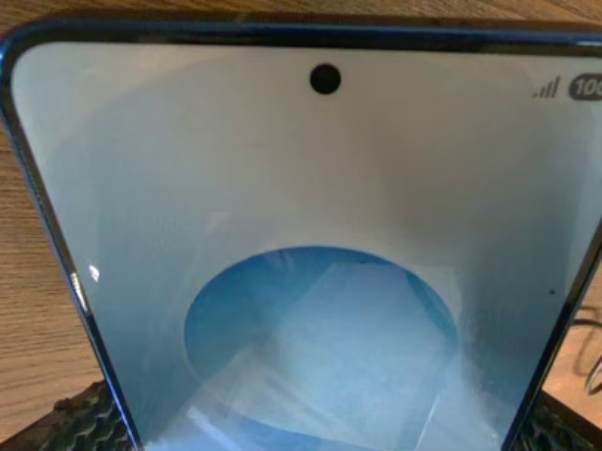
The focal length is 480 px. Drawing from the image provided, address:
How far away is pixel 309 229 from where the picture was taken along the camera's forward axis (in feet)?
0.209

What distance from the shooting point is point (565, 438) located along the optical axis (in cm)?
6.9

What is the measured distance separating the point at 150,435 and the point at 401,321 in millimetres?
52

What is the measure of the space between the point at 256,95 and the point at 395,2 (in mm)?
83

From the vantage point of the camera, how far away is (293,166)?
0.059m

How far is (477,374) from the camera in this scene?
75mm

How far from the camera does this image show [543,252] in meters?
0.062

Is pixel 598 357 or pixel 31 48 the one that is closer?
pixel 31 48

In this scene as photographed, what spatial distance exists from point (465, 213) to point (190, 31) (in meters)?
0.039

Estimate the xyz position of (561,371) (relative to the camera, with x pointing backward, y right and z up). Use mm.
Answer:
(-369, 211, -118)

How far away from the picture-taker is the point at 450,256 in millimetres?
64

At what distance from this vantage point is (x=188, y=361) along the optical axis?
0.078m

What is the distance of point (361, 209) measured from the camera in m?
0.061

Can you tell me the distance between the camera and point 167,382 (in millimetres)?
80

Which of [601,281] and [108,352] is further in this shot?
[601,281]

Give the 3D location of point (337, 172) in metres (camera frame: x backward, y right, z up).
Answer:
(-0.059, 0.005, 0.006)

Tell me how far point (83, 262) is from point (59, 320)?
92 millimetres

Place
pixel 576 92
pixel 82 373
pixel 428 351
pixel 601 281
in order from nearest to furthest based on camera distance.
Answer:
pixel 576 92 → pixel 428 351 → pixel 82 373 → pixel 601 281

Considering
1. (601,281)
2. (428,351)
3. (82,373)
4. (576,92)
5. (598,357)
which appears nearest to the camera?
(576,92)

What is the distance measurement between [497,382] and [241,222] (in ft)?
0.161

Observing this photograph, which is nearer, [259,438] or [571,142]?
[571,142]

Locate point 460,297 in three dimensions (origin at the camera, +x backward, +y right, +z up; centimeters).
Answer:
(-6.8, 2.3, -1.0)
